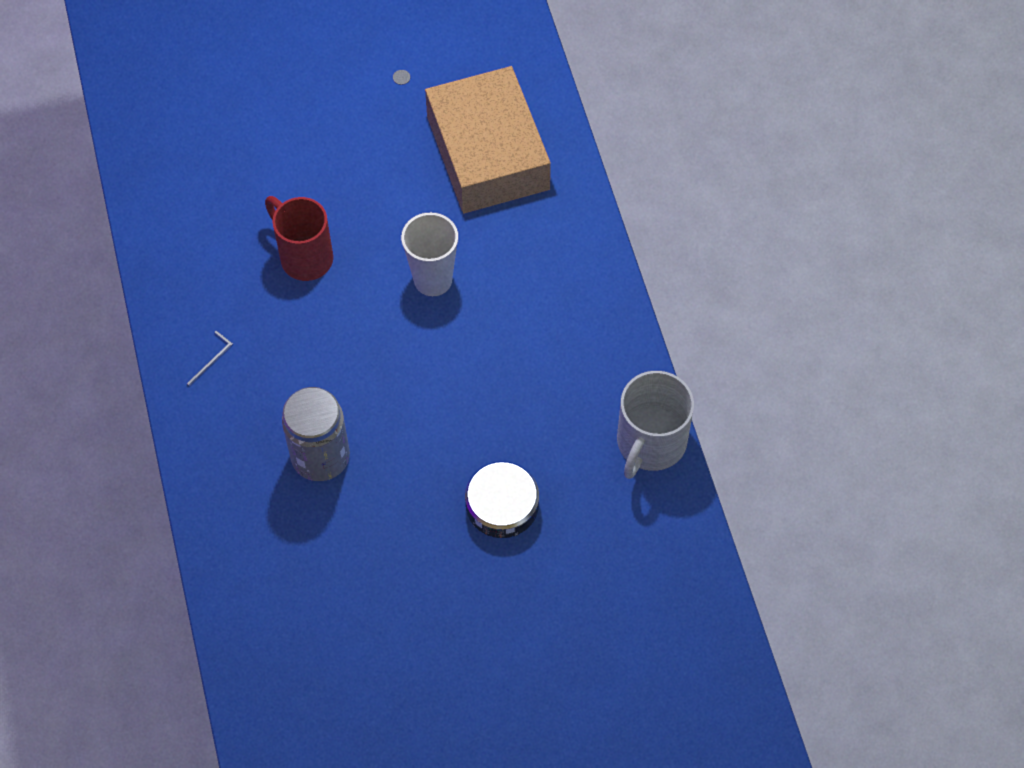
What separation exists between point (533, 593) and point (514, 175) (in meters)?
0.53

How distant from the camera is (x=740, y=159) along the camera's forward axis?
3234 mm

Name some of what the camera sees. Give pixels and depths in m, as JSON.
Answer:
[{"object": "jar", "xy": [315, 434], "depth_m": 2.125}, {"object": "can", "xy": [502, 499], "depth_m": 2.180}]

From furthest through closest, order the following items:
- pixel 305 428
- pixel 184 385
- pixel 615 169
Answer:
pixel 615 169
pixel 184 385
pixel 305 428

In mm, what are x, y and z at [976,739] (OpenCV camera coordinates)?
(676, 517, 2774)

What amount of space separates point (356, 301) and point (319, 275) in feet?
0.19

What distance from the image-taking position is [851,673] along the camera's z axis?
2.82 metres

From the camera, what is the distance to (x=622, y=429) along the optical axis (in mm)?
2195

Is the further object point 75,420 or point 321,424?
point 75,420

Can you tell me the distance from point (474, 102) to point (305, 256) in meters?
0.30

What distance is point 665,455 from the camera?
220.1cm

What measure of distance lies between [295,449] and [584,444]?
0.34 meters

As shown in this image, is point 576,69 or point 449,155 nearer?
point 449,155

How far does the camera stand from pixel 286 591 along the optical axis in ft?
7.11

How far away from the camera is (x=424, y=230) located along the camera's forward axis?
2.30 meters

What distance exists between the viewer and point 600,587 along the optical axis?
216.9cm

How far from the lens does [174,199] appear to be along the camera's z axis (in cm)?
240.7

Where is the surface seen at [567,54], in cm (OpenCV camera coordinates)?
(9.7, -57.6, 333.4)
